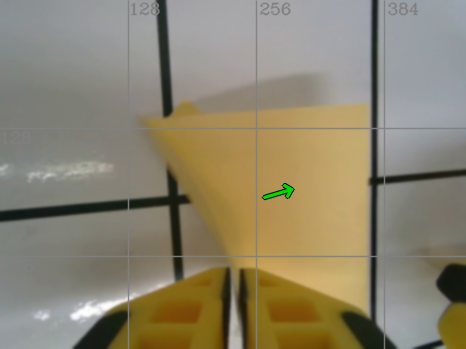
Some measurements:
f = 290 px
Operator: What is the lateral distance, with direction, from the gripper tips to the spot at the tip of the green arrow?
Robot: right by 2.5 centimetres
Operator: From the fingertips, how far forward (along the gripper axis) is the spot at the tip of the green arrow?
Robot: 4.5 centimetres
